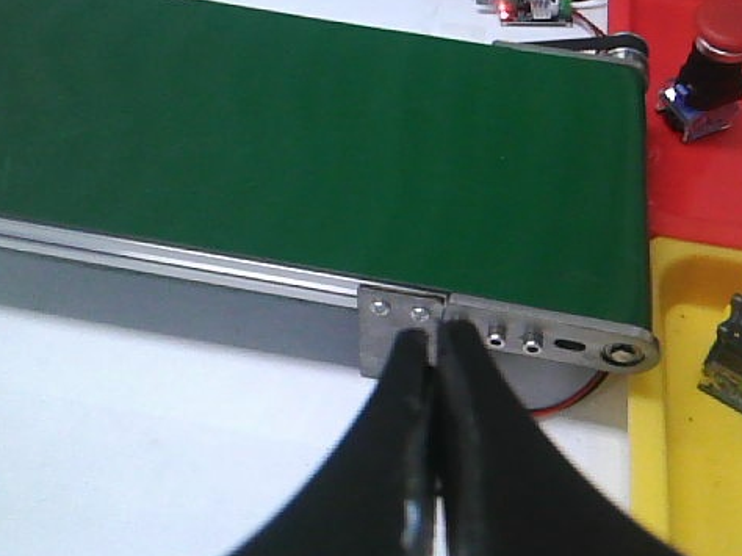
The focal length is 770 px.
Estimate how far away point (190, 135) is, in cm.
33.2
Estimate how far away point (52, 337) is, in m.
0.343
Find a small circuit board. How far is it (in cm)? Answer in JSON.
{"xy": [518, 7], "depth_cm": 51.5}
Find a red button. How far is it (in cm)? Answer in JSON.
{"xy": [731, 22], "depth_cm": 39.0}
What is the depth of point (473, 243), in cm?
30.4
